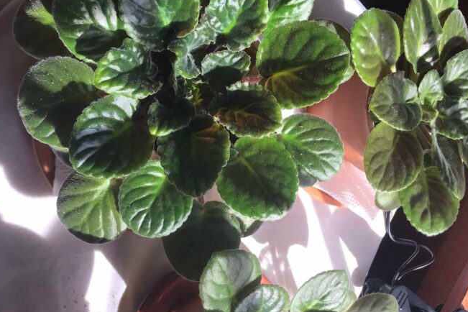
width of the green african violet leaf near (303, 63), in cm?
Maybe 5.8 centimetres.
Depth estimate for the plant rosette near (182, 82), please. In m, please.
0.569 metres.
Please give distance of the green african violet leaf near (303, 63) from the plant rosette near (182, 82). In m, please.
My estimate is 0.085 metres.
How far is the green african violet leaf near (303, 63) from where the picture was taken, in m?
0.566 metres.
